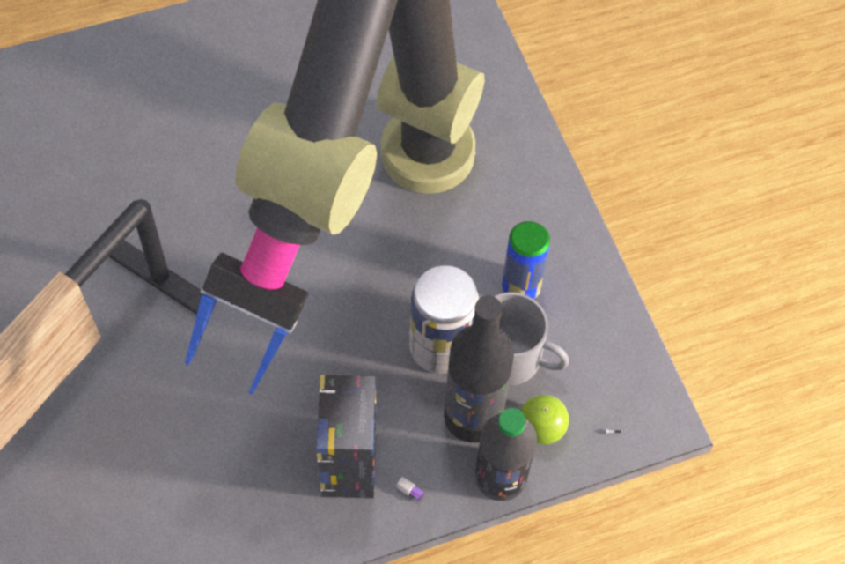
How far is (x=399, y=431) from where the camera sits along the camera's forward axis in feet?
5.85

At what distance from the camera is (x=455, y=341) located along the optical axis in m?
1.62

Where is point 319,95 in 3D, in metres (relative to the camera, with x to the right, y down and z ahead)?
(-0.103, -0.186, 1.385)

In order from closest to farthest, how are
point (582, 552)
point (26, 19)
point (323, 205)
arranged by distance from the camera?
point (323, 205)
point (582, 552)
point (26, 19)

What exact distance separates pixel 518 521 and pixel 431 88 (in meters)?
1.20

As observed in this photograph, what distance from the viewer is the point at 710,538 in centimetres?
269.7

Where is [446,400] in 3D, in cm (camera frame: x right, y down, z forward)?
(3.0, 14.8, 173.1)

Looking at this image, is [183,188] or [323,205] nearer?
[323,205]

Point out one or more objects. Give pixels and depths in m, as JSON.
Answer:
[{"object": "can", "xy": [525, 259], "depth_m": 1.768}, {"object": "bottle", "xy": [505, 455], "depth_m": 1.624}]

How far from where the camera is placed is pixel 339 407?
1.62m

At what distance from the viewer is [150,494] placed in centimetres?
173.3

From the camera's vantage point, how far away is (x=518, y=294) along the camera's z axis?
1.78m

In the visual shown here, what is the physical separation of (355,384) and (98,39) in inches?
30.24

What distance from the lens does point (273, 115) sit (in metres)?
1.41

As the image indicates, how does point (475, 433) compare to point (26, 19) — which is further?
point (26, 19)

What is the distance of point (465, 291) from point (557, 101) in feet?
5.12

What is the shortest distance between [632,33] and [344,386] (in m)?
1.90

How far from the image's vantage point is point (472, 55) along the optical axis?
6.813 ft
